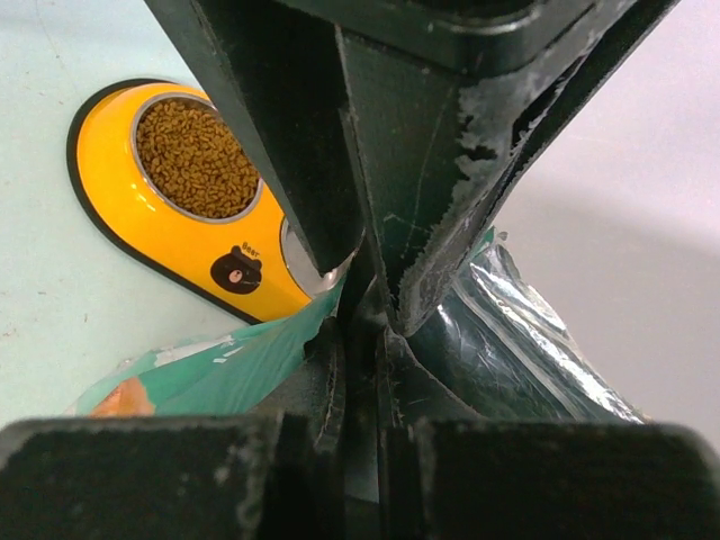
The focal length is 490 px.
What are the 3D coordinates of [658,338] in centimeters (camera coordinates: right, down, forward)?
(35.5, 8.1, 56.6)

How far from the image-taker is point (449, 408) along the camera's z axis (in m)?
0.080

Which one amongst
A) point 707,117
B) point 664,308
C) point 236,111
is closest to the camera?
point 236,111

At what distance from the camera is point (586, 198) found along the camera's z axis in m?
0.579

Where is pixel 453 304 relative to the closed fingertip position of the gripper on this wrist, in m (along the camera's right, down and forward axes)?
(0.031, -0.006, 0.018)

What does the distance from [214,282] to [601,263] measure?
1.485ft

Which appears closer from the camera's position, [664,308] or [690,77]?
[690,77]

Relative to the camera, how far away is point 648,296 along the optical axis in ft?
1.846

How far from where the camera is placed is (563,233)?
60.5 centimetres

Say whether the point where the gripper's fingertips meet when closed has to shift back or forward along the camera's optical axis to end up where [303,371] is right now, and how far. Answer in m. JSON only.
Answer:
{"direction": "back", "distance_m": 0.051}

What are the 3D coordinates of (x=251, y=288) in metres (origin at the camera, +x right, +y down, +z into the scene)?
(-0.111, 0.019, 0.496)

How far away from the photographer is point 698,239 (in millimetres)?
520

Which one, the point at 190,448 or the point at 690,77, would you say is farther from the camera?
the point at 690,77

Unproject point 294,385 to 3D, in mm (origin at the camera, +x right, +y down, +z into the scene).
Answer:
(-12, 22, 91)

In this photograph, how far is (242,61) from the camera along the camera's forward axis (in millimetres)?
78

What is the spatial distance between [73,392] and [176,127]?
26.1cm

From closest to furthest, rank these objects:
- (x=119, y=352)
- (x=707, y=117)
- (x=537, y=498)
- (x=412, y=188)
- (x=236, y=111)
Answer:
(x=537, y=498), (x=412, y=188), (x=236, y=111), (x=119, y=352), (x=707, y=117)

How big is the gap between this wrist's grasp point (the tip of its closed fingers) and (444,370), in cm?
3.8

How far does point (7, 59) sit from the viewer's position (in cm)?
42.1

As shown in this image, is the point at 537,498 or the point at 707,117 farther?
the point at 707,117

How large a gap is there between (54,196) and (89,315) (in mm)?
108

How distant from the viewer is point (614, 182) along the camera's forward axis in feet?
1.827

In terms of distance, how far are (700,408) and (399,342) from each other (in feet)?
1.988

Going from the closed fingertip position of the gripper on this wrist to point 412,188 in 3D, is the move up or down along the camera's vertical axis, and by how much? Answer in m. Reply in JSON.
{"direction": "up", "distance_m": 0.029}

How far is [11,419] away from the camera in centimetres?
35.3

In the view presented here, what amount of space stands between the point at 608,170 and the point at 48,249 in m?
0.578
